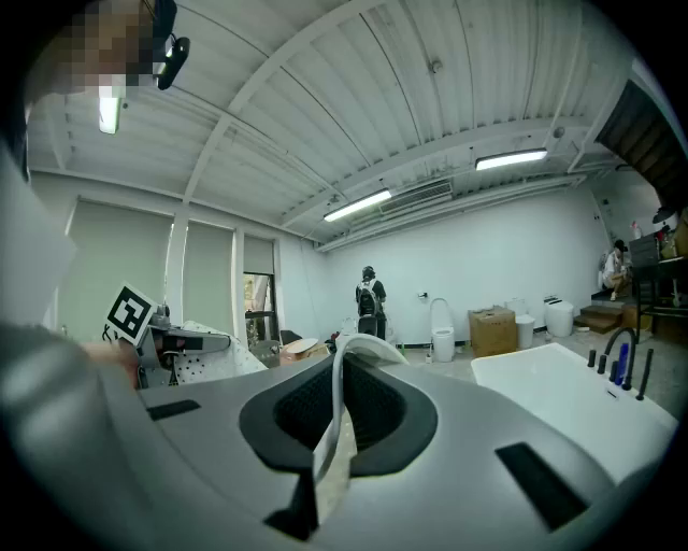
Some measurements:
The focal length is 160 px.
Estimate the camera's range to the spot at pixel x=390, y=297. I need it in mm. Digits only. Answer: 3426
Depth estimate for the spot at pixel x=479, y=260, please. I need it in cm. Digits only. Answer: 251.7
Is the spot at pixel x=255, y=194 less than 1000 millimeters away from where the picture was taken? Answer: no
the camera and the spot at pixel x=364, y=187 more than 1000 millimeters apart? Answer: yes
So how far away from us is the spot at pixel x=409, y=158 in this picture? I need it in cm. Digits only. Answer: 172.9
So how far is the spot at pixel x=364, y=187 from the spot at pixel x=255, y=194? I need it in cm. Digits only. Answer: 180.4
